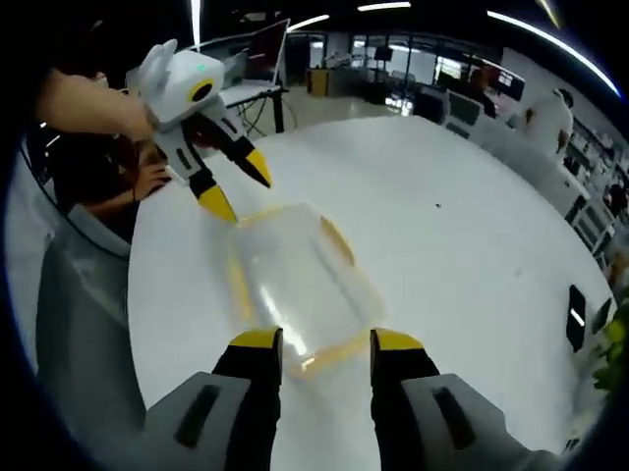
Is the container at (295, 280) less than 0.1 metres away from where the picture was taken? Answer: no
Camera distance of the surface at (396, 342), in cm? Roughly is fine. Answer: The surface at (396, 342) sits about 9 centimetres away.
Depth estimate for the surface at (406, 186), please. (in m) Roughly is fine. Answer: Its depth is about 0.40 metres.
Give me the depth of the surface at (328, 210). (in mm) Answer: 345 millimetres, roughly.
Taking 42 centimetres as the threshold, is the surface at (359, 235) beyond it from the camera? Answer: no
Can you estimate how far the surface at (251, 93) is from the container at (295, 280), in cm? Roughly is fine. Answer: Roughly 58 centimetres.
